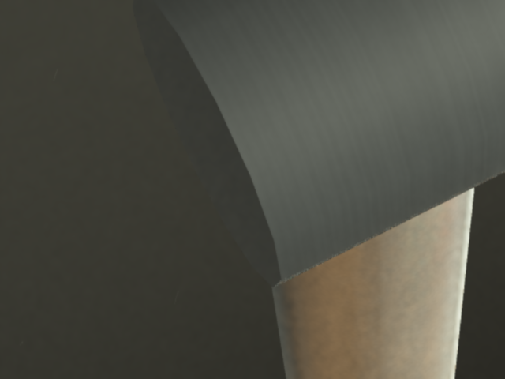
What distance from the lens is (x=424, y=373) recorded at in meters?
0.37

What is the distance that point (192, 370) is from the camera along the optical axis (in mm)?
1691

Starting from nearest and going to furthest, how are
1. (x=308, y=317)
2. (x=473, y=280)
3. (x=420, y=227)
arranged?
(x=420, y=227), (x=308, y=317), (x=473, y=280)

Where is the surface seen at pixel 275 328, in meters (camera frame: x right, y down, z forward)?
(0.027, 0.161, 1.708)

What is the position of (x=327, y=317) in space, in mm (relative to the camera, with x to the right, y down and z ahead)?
(17, 29, 333)

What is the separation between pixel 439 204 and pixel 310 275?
43 millimetres

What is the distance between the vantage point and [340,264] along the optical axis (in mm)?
307

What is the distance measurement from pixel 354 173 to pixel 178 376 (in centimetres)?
145.2

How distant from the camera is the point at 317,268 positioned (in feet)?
1.03

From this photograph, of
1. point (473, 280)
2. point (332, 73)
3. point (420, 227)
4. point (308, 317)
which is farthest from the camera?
point (473, 280)

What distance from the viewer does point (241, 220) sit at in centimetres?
28.1

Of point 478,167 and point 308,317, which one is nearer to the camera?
point 478,167

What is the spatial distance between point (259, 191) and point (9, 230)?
1534 millimetres

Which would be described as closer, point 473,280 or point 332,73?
point 332,73

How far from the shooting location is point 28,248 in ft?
5.74

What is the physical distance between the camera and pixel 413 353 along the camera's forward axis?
35.2cm

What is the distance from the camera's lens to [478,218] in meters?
1.76

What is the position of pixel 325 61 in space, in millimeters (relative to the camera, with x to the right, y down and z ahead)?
(12, -22, 251)

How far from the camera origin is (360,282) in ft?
1.03

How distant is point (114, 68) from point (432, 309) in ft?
5.00

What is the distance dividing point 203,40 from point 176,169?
153.4 centimetres

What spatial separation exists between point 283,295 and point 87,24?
1548 millimetres
